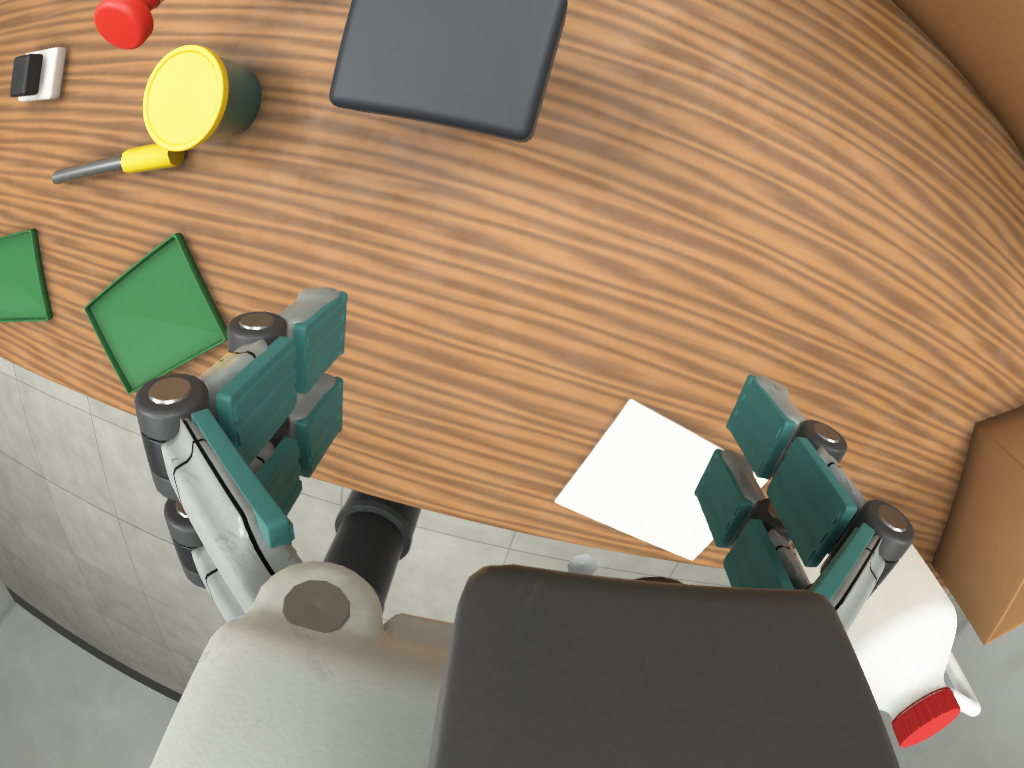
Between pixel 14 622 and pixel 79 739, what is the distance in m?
1.39

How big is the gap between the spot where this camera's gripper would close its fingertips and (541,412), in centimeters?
38.8

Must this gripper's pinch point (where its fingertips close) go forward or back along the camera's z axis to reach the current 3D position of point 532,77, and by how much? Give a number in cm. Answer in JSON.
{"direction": "forward", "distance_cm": 9.9}

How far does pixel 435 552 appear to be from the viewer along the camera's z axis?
1688 mm

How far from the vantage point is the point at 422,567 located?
1.73 m

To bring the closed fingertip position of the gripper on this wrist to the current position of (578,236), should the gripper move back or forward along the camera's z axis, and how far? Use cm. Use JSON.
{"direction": "forward", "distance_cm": 30.2}

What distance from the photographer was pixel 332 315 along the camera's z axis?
0.12 metres

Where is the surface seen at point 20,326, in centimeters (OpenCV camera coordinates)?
(-80.3, -9.4, 53.2)

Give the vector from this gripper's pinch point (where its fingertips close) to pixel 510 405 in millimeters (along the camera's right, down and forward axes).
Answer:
(-10, 17, 385)

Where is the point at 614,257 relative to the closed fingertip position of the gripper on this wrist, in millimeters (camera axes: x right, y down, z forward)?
(89, -126, 309)

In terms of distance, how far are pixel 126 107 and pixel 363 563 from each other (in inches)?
27.95

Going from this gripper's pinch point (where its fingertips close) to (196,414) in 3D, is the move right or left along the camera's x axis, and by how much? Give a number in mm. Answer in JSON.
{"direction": "left", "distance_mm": 63}

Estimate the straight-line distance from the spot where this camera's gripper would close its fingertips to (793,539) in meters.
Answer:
0.08

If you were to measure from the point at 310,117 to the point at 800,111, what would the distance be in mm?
475

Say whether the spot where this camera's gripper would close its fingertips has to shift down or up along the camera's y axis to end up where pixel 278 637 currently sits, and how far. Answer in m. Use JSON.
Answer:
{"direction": "down", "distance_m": 0.020}

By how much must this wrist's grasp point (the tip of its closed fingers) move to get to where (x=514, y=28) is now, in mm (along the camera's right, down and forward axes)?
(-7, -208, 86)

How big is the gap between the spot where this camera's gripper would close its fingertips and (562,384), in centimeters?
37.3

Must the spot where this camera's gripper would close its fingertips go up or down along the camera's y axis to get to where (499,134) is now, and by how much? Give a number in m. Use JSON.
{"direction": "up", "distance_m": 0.151}

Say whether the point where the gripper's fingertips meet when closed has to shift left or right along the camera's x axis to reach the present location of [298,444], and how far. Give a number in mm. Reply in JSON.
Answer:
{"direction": "left", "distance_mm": 66}

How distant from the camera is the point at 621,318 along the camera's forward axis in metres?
0.48
